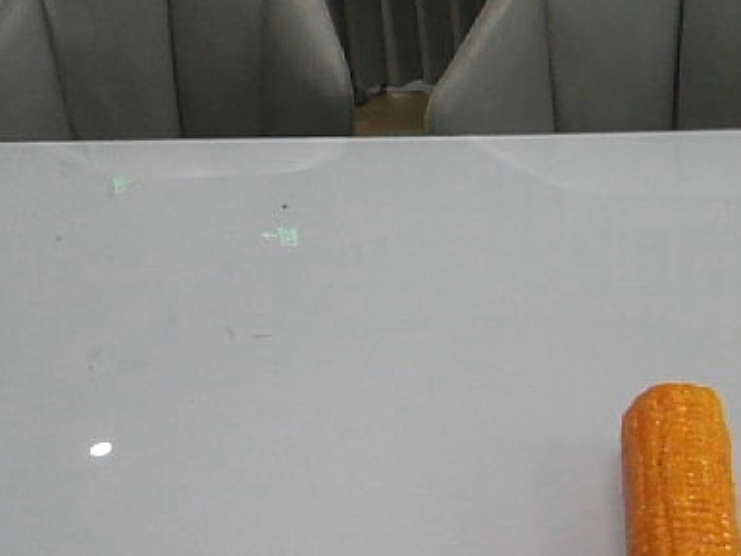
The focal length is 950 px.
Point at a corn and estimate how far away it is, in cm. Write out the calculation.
Pixel: (682, 520)
Edge pixels: (625, 524), (736, 513)
Size in pixels = sqrt((736 - 625)^2 + (524 - 513)^2) = 112 px
Actual size: about 3.9 cm
Distance from the camera = focal length * actual size / size in pixels = 950 * 3.9 / 112 = 33.1 cm
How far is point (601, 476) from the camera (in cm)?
41.0
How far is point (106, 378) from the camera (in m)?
0.51
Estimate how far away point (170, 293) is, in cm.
60.1
